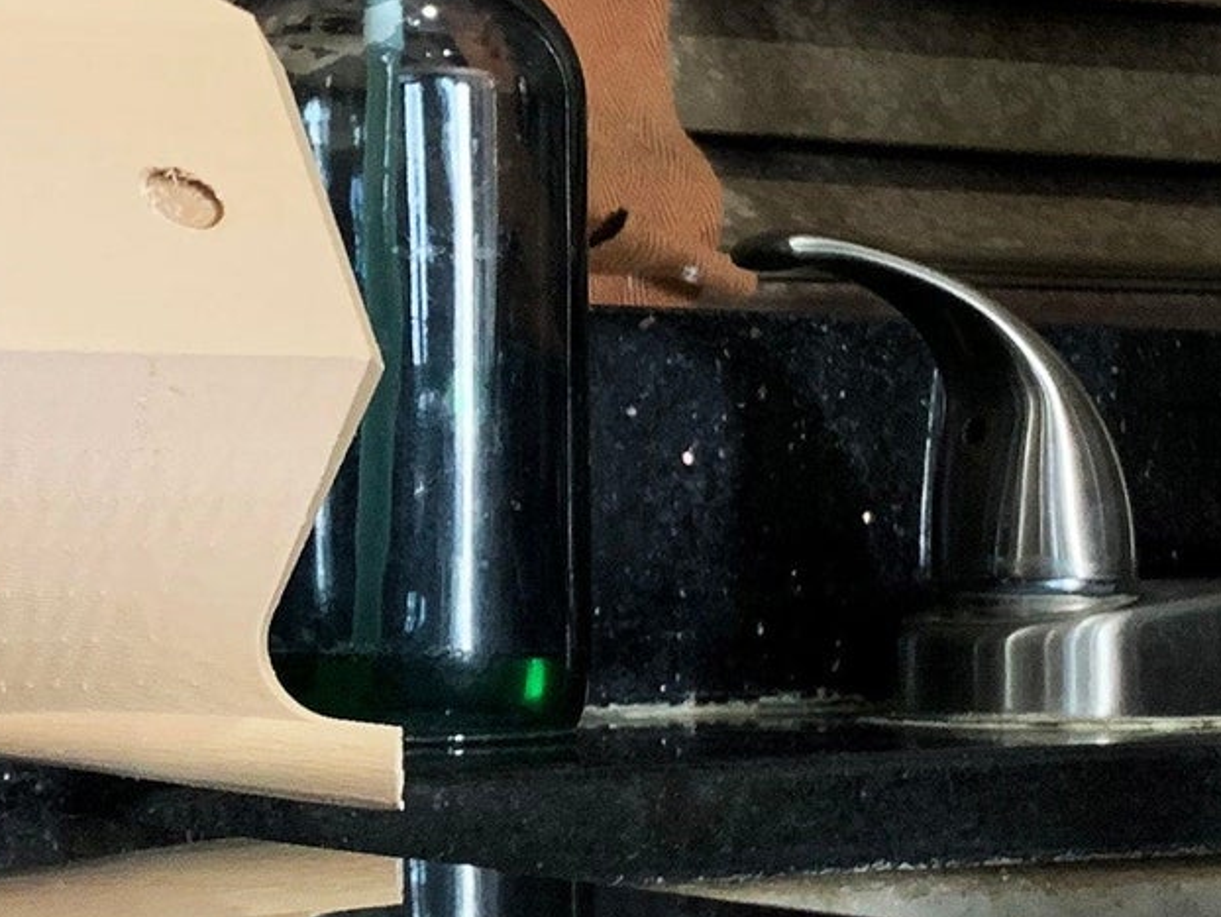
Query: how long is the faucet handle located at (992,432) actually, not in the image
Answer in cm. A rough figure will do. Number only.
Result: 8
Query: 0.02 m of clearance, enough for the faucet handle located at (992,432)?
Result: no
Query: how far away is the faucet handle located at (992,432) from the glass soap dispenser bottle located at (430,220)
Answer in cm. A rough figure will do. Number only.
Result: 16
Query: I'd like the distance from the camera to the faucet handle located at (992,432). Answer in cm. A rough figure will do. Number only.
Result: 89
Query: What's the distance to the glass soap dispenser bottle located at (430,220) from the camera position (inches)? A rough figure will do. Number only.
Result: 31
